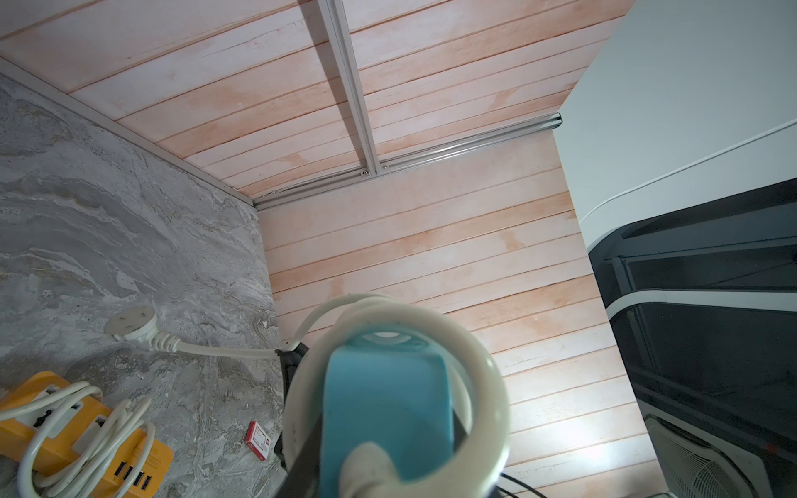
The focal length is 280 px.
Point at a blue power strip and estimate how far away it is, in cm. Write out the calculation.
Pixel: (387, 414)
Opposite edges: (322, 420), (453, 420)
Size in pixels = 453 - 322 = 131 px
Physical size ≈ 3.4 cm
Distance = focal length * physical size / size in pixels = 280 * 3.4 / 131 = 7.3 cm
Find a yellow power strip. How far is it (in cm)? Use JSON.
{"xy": [156, 453], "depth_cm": 30.9}
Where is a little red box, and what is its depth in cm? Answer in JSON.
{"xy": [257, 439], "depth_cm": 55.2}
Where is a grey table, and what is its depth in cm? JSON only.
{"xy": [87, 216], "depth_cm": 35.3}
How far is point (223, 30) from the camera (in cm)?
37.3
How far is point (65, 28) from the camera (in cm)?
31.6
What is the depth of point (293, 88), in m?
0.499
